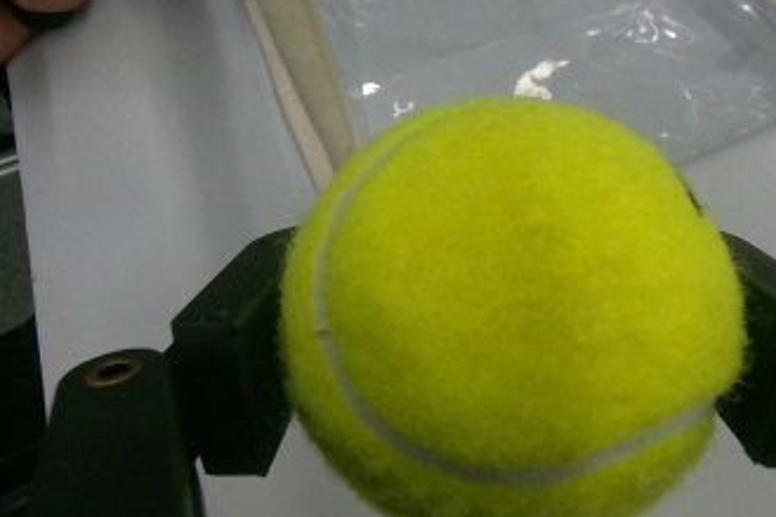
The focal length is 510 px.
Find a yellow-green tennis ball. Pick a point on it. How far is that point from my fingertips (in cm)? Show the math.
Where the fingertips would meet: at (494, 308), depth ≈ 11.2 cm
Yellow-green tennis ball: at (510, 315), depth ≈ 6.5 cm
Ahead = object depth − fingertip depth = 6.5 − 11.2 = -4.7 cm
Right of the fingertips ≈ -0.2 cm
Down from the fingertips ≈ -0.3 cm
Distance = √(ahead² + right² + down²) = √((-4.7)² + (-0.2)² + (-0.3)²) = 4.7 cm
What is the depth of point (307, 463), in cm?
18.9
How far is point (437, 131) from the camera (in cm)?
7.6
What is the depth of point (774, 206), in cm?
21.9
